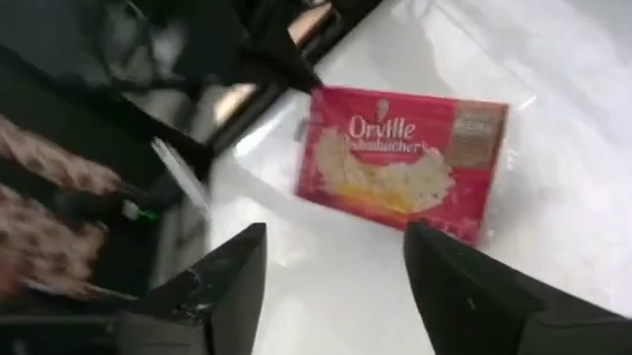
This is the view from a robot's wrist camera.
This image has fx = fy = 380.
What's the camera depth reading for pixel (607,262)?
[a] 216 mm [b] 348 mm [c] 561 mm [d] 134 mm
a
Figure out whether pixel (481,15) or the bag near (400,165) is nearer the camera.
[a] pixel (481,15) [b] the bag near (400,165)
b
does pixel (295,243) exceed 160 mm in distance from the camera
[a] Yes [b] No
a
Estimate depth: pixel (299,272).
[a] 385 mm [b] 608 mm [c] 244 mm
a
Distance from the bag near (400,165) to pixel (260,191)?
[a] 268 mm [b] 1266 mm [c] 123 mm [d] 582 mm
a
